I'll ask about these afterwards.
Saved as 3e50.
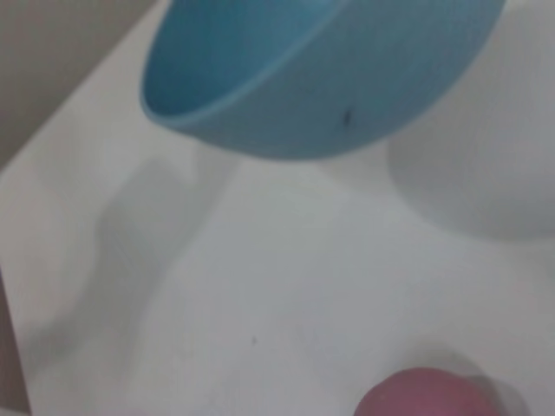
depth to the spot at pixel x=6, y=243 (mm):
531
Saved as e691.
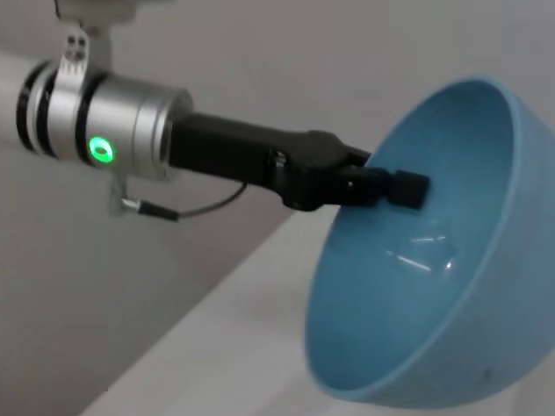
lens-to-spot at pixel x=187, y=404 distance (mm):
574
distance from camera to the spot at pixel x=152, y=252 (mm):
1003
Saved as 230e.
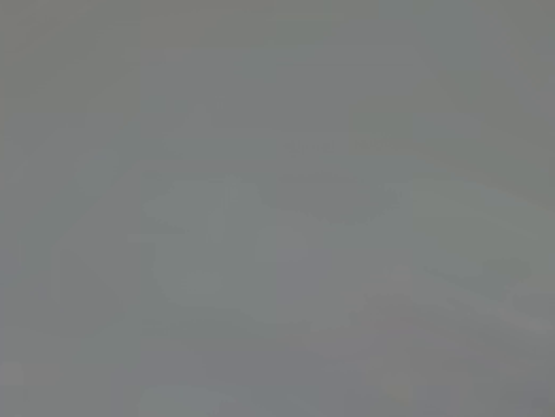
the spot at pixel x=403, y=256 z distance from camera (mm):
282
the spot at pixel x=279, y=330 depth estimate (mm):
292
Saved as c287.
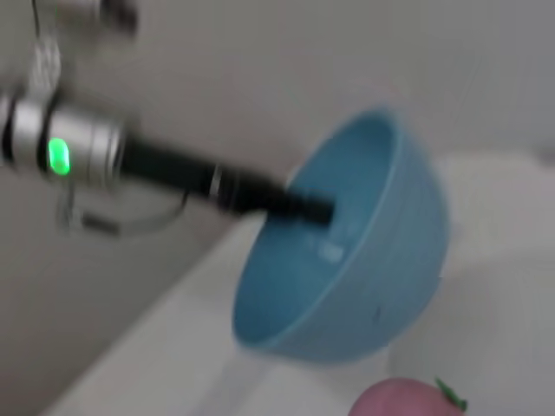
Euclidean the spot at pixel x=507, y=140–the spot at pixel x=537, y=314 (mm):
216
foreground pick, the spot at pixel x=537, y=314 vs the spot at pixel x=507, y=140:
spot at pixel x=537, y=314
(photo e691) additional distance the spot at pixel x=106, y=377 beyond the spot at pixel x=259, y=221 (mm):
157
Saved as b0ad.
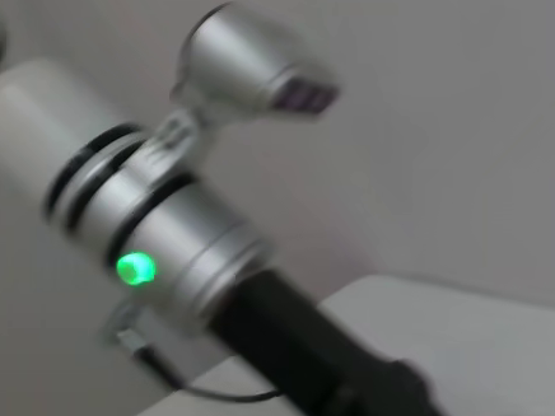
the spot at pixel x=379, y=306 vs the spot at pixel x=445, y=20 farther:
spot at pixel x=379, y=306
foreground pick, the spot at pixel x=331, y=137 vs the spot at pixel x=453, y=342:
spot at pixel x=453, y=342
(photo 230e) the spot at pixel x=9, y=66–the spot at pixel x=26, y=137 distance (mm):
19
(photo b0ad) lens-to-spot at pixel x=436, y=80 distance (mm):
627
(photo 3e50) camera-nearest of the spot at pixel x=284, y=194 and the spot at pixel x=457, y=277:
spot at pixel x=457, y=277
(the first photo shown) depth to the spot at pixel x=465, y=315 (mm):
243
